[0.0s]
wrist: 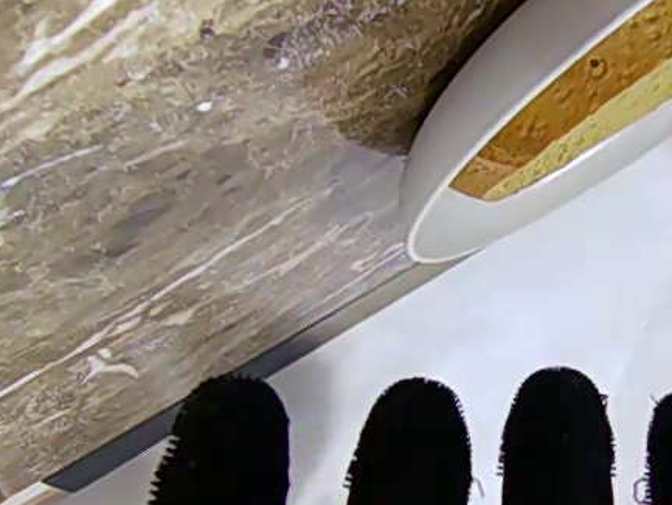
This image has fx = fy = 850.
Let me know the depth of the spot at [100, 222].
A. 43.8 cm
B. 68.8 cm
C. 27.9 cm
C
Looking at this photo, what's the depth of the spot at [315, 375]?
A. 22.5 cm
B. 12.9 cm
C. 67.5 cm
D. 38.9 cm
C
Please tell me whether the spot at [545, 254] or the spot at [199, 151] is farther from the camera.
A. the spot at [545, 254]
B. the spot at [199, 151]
A
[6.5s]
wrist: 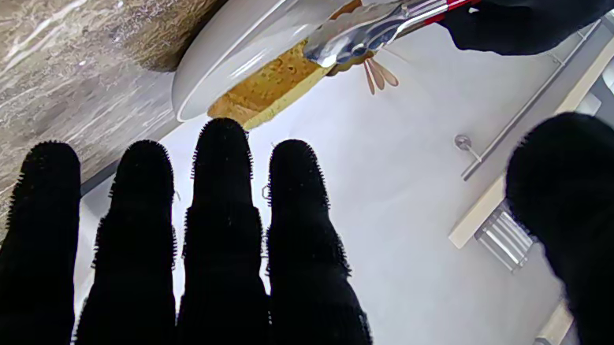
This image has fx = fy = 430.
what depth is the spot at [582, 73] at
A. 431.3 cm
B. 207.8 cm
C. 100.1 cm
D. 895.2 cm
C
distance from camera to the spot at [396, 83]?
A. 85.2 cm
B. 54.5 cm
A
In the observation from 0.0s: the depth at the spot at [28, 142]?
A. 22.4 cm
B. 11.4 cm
A
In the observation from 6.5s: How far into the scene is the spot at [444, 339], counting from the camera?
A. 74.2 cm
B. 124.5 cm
A
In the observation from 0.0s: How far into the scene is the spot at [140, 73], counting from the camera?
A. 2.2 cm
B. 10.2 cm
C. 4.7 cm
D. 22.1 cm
D
